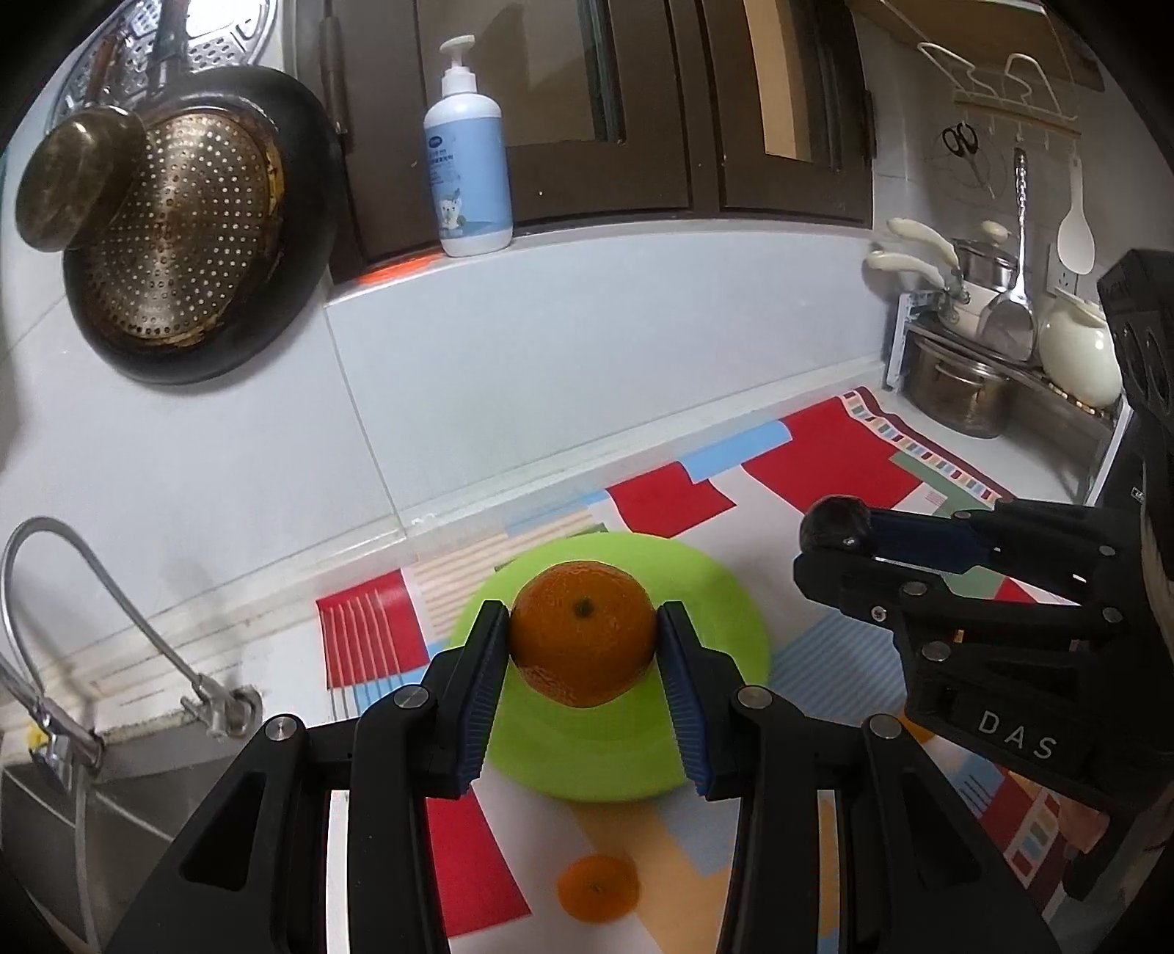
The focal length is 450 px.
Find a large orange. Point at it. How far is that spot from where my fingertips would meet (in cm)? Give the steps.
Where the fingertips would meet: pixel (580, 615), depth: about 13.1 cm
Large orange: pixel (580, 621), depth: about 9.5 cm
Ahead = object depth - fingertip depth = 9.5 - 13.1 = -3.6 cm
Right of the fingertips: about 0.0 cm
Down from the fingertips: about -0.8 cm
Total distance = sqrt(ahead^2 + right^2 + down^2) = sqrt((-3.6)^2 + 0.0^2 + (-0.8)^2) = 3.7 cm
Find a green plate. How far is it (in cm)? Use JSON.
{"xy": [613, 750], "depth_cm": 23.8}
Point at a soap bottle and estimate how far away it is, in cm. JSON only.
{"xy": [462, 127], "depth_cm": 22.6}
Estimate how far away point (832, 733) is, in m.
0.06
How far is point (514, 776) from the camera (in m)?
0.22
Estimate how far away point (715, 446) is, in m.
0.47
